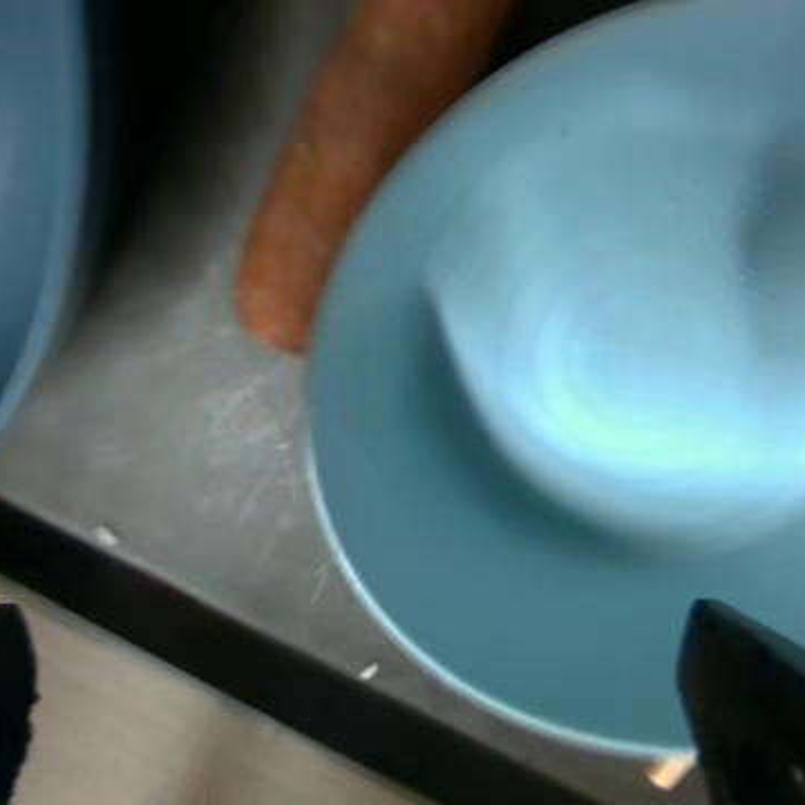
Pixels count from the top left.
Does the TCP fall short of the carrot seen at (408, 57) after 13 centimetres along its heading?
nope
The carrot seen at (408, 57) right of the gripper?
yep
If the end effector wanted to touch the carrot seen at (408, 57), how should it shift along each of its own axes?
right 1.1 centimetres / up 7.3 centimetres / forward 6.2 centimetres
